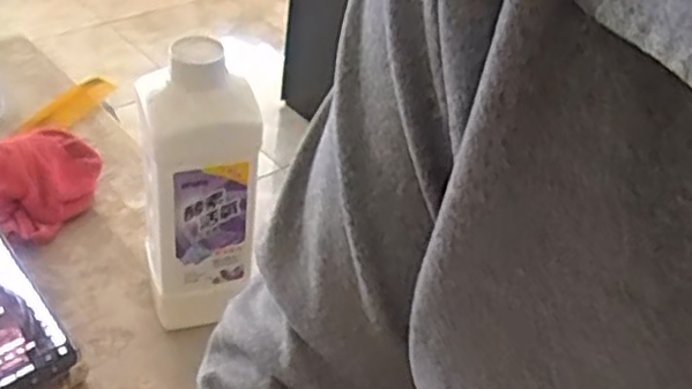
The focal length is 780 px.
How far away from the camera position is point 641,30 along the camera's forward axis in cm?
17.6

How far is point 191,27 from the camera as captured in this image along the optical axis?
8.674 ft

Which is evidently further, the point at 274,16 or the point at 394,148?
the point at 274,16

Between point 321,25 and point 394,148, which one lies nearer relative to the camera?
point 394,148

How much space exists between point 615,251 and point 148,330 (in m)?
0.492

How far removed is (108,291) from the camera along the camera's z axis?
662mm

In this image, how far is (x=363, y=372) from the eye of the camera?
0.286 m

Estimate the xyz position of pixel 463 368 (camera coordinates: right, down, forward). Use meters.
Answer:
(0.033, 0.049, 0.224)

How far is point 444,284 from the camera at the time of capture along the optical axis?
0.724ft

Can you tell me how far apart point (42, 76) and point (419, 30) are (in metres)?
0.747

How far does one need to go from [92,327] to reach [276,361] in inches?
14.86

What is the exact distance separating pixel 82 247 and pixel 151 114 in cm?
23.2

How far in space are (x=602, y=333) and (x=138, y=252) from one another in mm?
546

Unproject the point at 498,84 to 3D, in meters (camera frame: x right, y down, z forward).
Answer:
(0.039, -0.028, 0.202)

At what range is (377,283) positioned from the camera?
272mm

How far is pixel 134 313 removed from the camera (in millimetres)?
645

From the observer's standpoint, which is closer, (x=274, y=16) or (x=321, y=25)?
(x=321, y=25)

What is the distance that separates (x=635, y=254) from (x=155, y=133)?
0.365 meters

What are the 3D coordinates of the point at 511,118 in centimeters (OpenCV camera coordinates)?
(4.2, -2.0, 20.5)

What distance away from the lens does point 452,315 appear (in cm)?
22.3

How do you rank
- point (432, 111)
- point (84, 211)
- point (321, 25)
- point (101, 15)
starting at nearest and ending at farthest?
point (432, 111) → point (84, 211) → point (321, 25) → point (101, 15)

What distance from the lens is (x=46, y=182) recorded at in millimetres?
697

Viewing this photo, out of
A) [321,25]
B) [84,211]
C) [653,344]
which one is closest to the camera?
[653,344]
